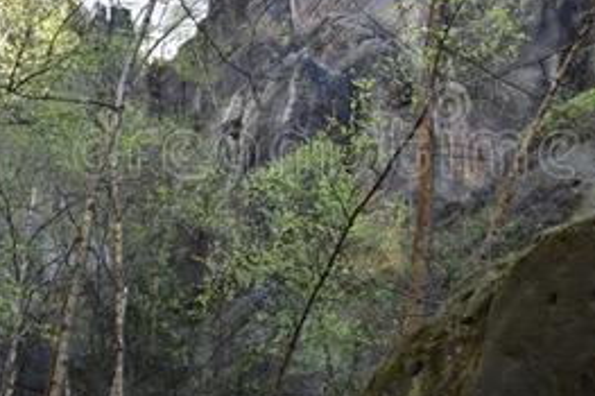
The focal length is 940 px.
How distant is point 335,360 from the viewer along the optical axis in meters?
14.0

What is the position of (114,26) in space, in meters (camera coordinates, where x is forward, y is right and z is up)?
(9.30, -1.81, 1.71)

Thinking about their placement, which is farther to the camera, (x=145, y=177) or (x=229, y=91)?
(x=229, y=91)

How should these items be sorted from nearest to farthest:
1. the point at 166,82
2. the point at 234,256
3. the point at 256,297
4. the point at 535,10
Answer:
the point at 234,256 → the point at 256,297 → the point at 535,10 → the point at 166,82

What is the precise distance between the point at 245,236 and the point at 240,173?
2.17 metres

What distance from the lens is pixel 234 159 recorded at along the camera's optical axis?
2177 cm

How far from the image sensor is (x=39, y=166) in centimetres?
1694

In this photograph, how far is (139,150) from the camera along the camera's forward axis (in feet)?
51.1

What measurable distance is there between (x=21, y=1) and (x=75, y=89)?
8.86 feet

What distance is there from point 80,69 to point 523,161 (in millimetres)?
5024

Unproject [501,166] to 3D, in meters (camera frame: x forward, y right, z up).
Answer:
(17.03, 3.74, 0.58)

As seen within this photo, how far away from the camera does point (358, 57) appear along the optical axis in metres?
24.1

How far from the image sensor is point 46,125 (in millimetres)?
9888

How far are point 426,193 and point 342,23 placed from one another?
17.4 metres

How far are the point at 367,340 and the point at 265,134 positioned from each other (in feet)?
39.6

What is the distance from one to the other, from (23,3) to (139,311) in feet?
21.8

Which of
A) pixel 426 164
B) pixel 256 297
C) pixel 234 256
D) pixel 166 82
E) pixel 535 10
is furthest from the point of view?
pixel 166 82

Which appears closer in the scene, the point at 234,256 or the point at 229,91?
the point at 234,256

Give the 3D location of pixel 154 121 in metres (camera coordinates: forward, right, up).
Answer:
(20.04, -3.03, 1.65)

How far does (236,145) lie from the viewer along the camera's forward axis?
22.6 meters

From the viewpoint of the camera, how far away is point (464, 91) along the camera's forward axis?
17668 mm

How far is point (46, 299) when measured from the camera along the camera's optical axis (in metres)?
14.9
